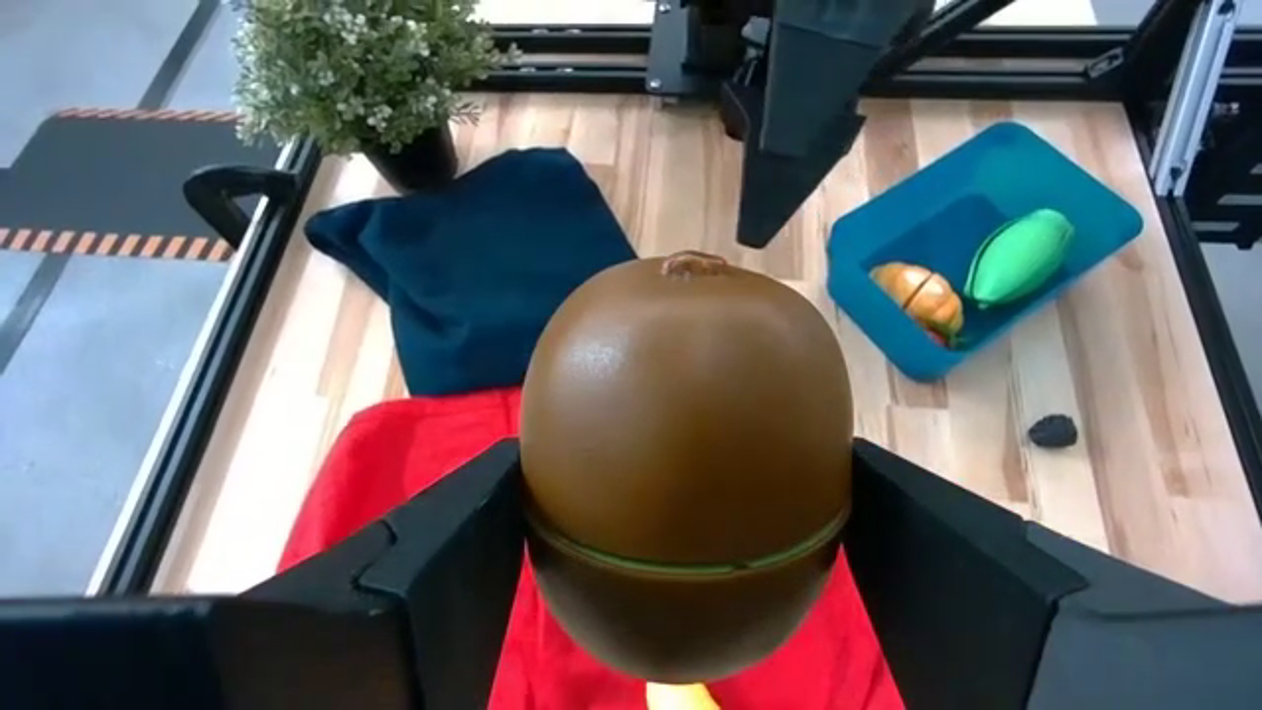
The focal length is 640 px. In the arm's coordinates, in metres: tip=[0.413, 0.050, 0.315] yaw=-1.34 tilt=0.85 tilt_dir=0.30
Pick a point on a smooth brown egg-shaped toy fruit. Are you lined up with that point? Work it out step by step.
Smooth brown egg-shaped toy fruit: pixel (685, 397)
Going straight down, the gripper lands at: (694, 472)
Offset right in the picture ≈ -0.001 m
Offset up in the picture ≈ -0.001 m
Picture right, in the arm's axes = (cos(yaw), sin(yaw)) = (cos(-1.34), sin(-1.34)) = (0.229, -0.973)
Picture up, in the arm's axes = (-sin(yaw), cos(yaw)) = (0.973, 0.229)
Move = offset right · picture right + offset up · picture up = -0.001 · (0.229, -0.973) + (-0.001) · (0.973, 0.229) = (-0.001, 0.001) m
Target = tip + move = (0.413, 0.050) + (-0.001, 0.001) = (0.412, 0.051) m
Length of the move = √((-0.001)² + 0.001²) = 0.001 m
Lined up (within 0.02 m)? 0.001 < 0.02, so yes
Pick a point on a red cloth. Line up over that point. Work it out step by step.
Red cloth: pixel (409, 440)
Going straight down, the gripper lands at: (694, 472)
Offset right in the picture ≈ -0.203 m
Offset up in the picture ≈ 0.137 m
Picture right, in the arm's axes = (cos(yaw), sin(yaw)) = (cos(-1.34), sin(-1.34)) = (0.229, -0.973)
Picture up, in the arm's axes = (-sin(yaw), cos(yaw)) = (0.973, 0.229)
Move = offset right · picture right + offset up · picture up = -0.203 · (0.229, -0.973) + 0.137 · (0.973, 0.229) = (0.087, 0.229) m
Target = tip + move = (0.413, 0.050) + (0.087, 0.229) = (0.500, 0.279) m
Length of the move = √(0.087² + 0.229²) = 0.245 m
Lined up before the move (within 0.02 m)? 0.245 ≥ 0.02, so no
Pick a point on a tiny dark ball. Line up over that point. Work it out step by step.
Tiny dark ball: pixel (1053, 432)
Going straight down, the gripper lands at: (694, 472)
Offset right in the picture ≈ 0.244 m
Offset up in the picture ≈ 0.124 m
Picture right, in the arm's axes = (cos(yaw), sin(yaw)) = (cos(-1.34), sin(-1.34)) = (0.229, -0.973)
Picture up, in the arm's axes = (-sin(yaw), cos(yaw)) = (0.973, 0.229)
Move = offset right · picture right + offset up · picture up = 0.244 · (0.229, -0.973) + 0.124 · (0.973, 0.229) = (0.177, -0.209) m
Target = tip + move = (0.413, 0.050) + (0.177, -0.209) = (0.590, -0.159) m
Length of the move = √(0.177² + (-0.209)²) = 0.274 m
Lined up before the move (within 0.02 m)? 0.274 ≥ 0.02, so no
